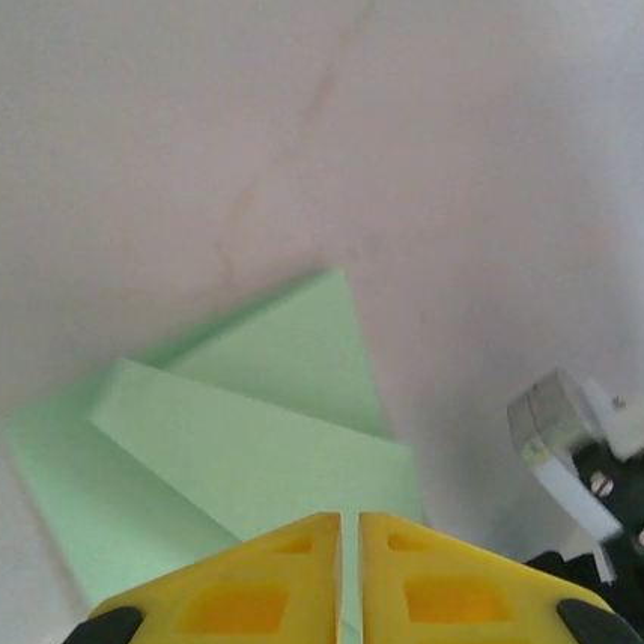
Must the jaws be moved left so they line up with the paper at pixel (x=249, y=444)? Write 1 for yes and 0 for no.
1

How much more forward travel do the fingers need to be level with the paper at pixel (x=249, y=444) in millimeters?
67 mm

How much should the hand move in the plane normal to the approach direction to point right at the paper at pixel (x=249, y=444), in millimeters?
28 mm left, 32 mm down

